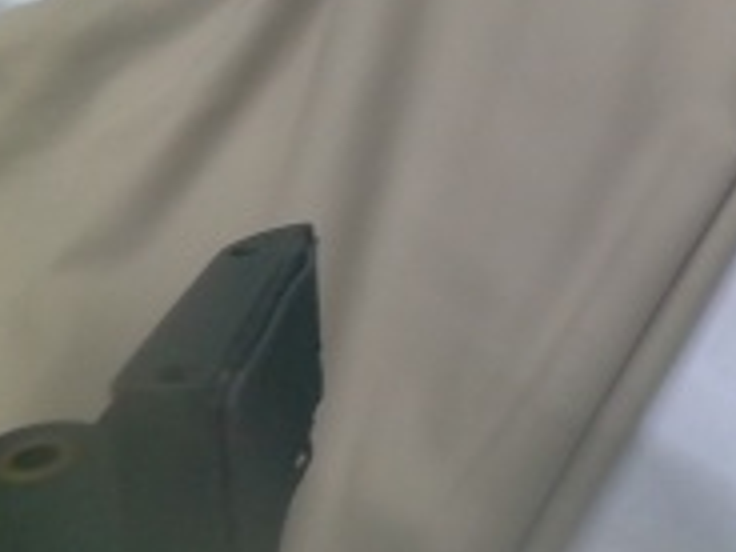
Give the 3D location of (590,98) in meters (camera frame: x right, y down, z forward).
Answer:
(0.046, -0.036, 0.172)

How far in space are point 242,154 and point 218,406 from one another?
126 mm

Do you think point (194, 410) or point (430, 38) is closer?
point (194, 410)

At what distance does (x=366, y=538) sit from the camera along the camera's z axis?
13.8cm

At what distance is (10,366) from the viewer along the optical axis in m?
0.176

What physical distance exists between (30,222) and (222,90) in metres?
0.049

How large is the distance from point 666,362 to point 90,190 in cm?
12.6

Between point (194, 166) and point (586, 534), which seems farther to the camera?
point (194, 166)

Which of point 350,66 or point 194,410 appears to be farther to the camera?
point 350,66

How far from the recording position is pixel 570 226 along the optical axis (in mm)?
159

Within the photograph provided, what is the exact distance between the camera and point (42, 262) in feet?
0.616

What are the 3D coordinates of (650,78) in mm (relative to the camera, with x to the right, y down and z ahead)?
(58, -41, 170)

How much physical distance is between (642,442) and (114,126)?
135 mm

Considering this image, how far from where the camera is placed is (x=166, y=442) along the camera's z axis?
7.2 centimetres

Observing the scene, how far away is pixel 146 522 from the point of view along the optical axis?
0.232 feet

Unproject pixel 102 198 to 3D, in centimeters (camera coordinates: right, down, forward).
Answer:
(-5.5, -1.7, 19.2)

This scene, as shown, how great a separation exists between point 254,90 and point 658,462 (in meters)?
0.121

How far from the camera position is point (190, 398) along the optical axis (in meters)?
0.073

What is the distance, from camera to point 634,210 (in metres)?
0.155

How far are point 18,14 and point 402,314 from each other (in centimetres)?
13.8

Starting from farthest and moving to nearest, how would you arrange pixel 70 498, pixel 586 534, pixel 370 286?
pixel 370 286 → pixel 586 534 → pixel 70 498

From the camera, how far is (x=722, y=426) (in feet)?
0.433

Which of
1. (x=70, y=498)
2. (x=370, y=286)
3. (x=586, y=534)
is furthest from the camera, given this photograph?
(x=370, y=286)
